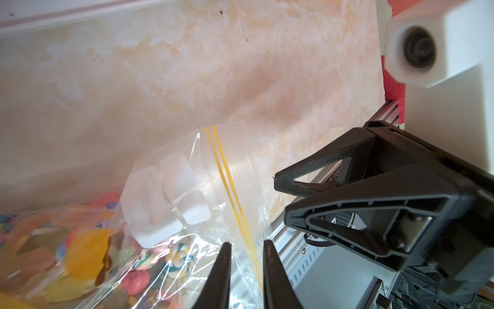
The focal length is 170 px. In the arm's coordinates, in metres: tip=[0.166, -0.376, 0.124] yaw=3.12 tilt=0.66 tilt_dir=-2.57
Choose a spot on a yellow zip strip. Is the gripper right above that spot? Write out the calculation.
Yellow zip strip: at (249, 253)
Going straight down, the gripper lands at: (188, 191)
Offset right in the image ≈ 0.012 m
Offset up in the image ≈ -0.015 m
Image right, in the arm's axes = (cos(yaw), sin(yaw)) = (cos(3.12), sin(3.12)) = (-1.000, 0.022)
Image up, in the arm's axes = (-sin(yaw), cos(yaw)) = (-0.022, -1.000)
Move = offset right × image right + offset up × image up = 0.012 × (-1.000, 0.022) + (-0.015) × (-0.022, -1.000) = (-0.012, 0.015) m
New position = tip + move = (0.166, -0.376) + (-0.012, 0.015) = (0.154, -0.361) m
Distance to move = √((-0.012)² + 0.015²) = 0.019 m
Lined up (within 0.02 m)? 0.019 < 0.02, so yes
